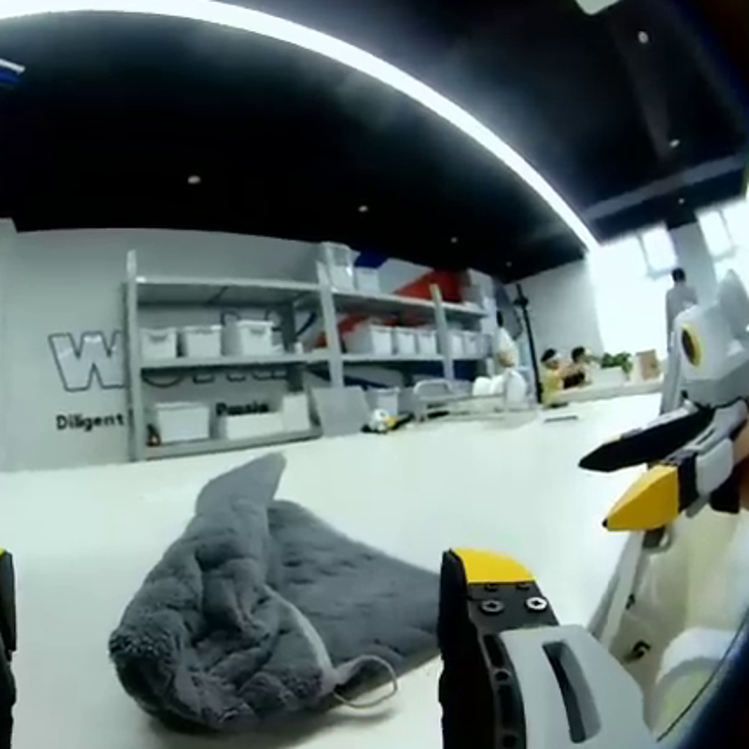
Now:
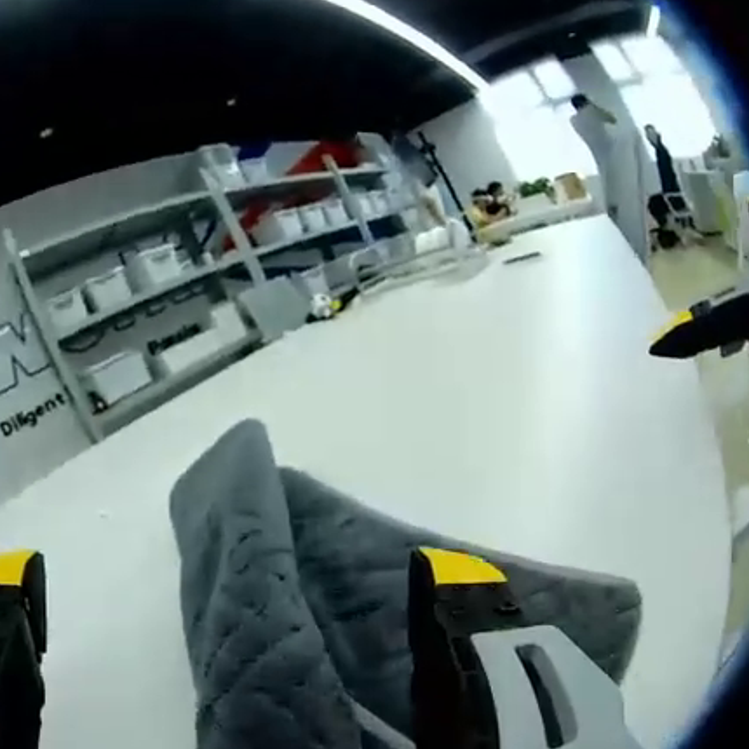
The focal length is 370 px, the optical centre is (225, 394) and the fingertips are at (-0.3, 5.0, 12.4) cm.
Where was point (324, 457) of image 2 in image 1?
[325, 505]
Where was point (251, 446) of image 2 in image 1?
[259, 471]
